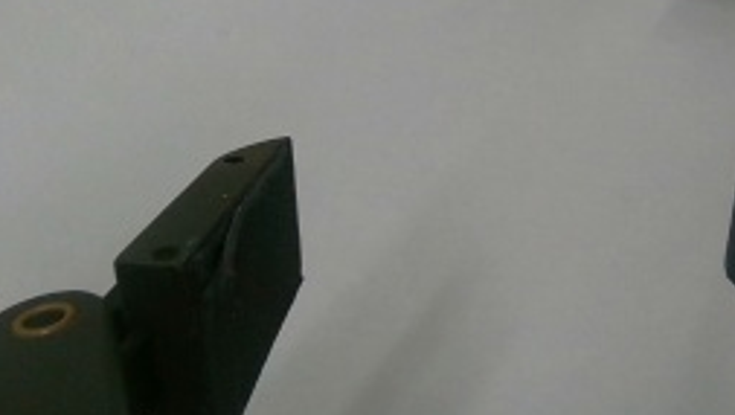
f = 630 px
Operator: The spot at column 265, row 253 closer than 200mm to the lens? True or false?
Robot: true
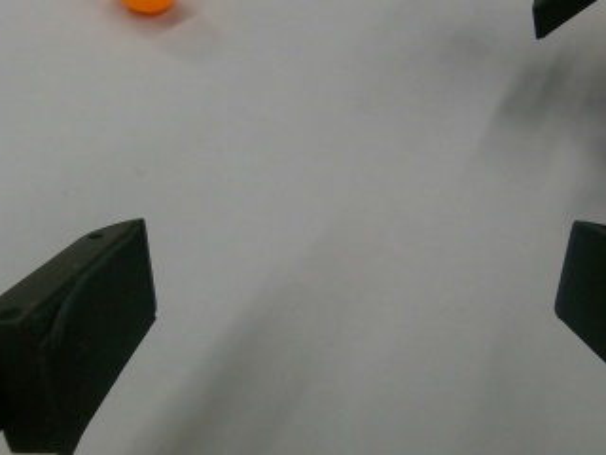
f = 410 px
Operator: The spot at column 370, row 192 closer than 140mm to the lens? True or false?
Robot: false
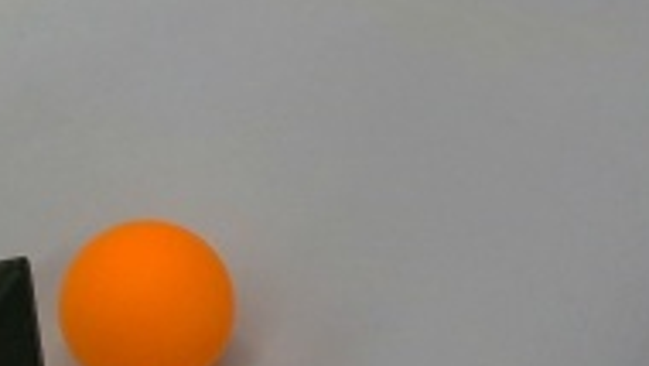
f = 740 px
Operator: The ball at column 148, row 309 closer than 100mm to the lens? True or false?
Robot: false
